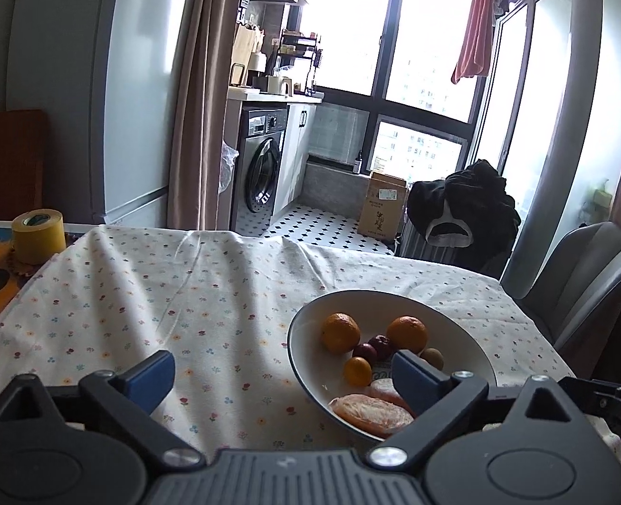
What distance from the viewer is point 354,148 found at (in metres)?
2.92

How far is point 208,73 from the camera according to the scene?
3.586 ft

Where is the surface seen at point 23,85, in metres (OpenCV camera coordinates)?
(-0.907, -0.560, 0.759)

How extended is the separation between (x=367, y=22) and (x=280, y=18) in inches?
28.08

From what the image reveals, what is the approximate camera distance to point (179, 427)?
22.7 cm

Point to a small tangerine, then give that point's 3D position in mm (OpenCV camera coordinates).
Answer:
(357,371), at (43, 107, 306)

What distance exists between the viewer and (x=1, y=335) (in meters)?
0.24

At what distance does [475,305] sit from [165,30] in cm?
110.5

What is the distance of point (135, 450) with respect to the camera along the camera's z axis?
0.06 m

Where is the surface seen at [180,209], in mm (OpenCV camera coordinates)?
(-481, -162, 1248)

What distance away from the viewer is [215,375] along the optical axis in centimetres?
29.0

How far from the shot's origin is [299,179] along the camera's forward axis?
9.367 ft

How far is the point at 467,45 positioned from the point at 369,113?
43.19 inches

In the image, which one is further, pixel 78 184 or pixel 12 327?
pixel 78 184

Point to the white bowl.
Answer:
(303, 362)

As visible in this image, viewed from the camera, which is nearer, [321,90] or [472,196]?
[472,196]

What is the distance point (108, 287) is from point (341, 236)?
88.43 inches

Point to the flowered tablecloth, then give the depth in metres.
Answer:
[156,295], 0.375 metres

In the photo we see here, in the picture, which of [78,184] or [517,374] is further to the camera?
[78,184]

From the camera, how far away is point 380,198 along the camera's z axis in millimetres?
2548
